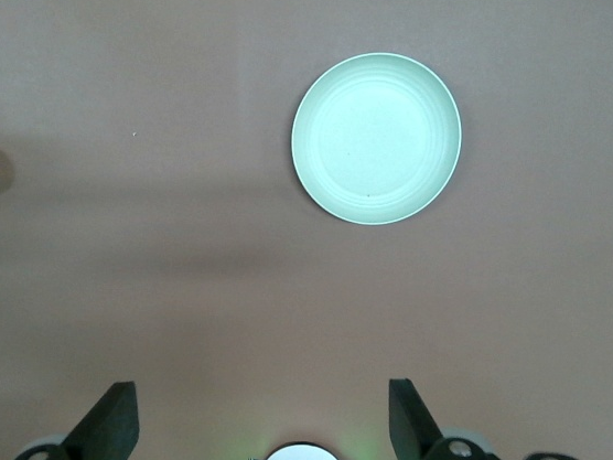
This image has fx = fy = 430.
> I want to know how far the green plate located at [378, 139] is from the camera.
58.8 centimetres
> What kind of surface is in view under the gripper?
It's a plain, smooth grey-brown surface.
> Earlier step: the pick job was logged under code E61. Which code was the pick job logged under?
E61
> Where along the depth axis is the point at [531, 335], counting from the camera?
66.2 centimetres
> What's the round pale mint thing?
A plate
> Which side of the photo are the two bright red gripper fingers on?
The bottom, but they're black, not red
